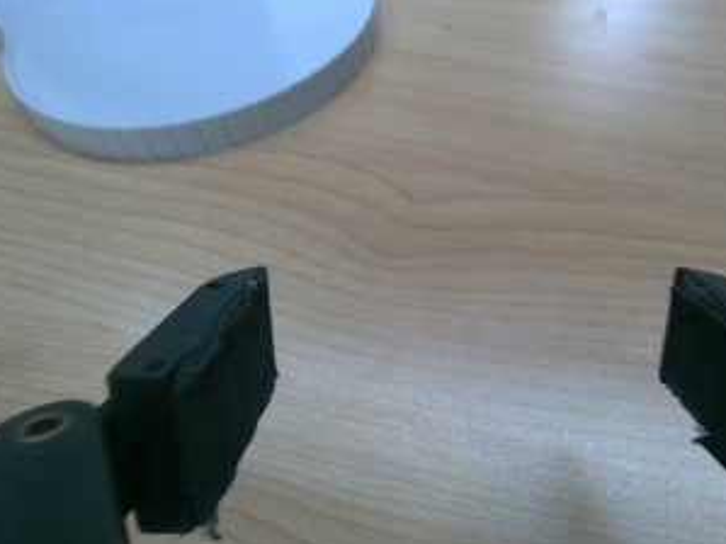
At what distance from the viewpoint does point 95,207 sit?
0.206m

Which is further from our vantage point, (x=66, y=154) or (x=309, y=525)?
(x=66, y=154)

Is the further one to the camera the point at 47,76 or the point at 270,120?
the point at 47,76

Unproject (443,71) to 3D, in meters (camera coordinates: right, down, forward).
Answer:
(0.035, -0.087, 0.225)

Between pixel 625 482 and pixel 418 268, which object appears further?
pixel 418 268

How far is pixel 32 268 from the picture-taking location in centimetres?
19.3

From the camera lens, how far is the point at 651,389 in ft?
0.445

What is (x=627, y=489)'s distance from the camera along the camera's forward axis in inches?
4.85

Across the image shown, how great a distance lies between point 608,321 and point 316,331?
0.087m

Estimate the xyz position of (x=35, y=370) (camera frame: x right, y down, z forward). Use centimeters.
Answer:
(-9.7, 2.9, 16.9)

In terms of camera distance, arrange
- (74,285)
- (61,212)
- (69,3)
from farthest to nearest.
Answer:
(69,3) → (61,212) → (74,285)

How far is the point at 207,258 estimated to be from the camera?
0.184 m

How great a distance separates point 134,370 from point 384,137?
0.516 ft

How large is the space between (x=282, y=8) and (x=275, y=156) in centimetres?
8.6

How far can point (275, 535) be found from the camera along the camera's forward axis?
13.1cm

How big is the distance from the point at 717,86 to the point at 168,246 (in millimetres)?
220

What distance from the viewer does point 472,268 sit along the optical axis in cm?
16.6

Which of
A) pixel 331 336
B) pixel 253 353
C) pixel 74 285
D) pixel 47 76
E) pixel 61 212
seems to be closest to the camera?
pixel 253 353

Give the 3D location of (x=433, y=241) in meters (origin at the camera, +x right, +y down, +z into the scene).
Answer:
(0.024, -0.010, 0.174)

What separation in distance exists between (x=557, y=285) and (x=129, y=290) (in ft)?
0.451

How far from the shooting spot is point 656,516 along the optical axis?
119mm

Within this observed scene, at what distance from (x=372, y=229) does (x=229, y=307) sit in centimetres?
10.2

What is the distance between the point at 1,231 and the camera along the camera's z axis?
20.5 centimetres
